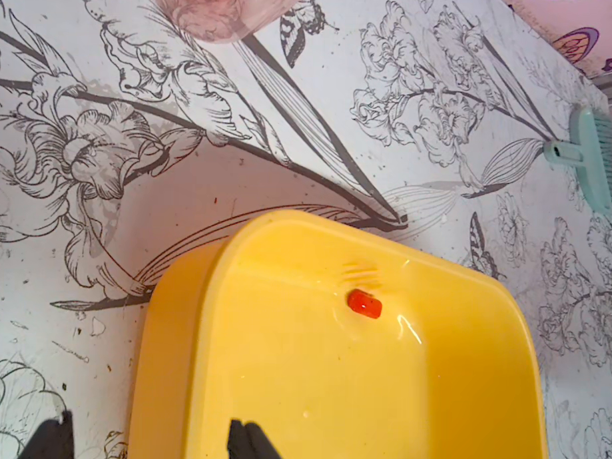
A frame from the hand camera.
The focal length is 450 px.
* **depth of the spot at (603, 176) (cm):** 65.5
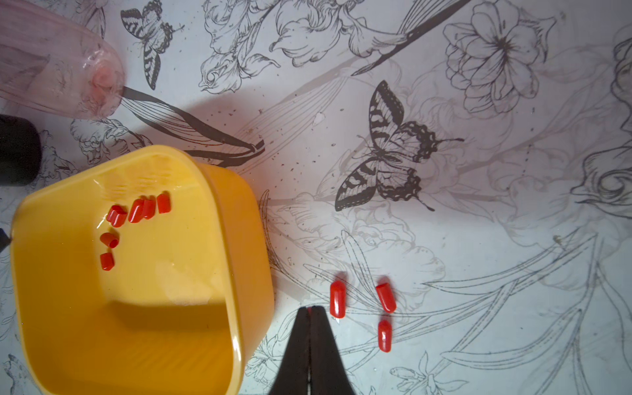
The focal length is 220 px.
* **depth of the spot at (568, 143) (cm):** 12.6
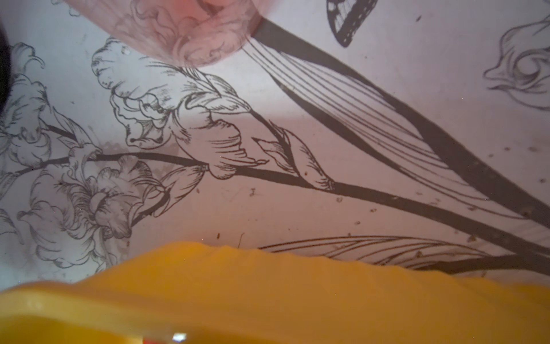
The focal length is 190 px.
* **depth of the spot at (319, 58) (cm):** 9.7
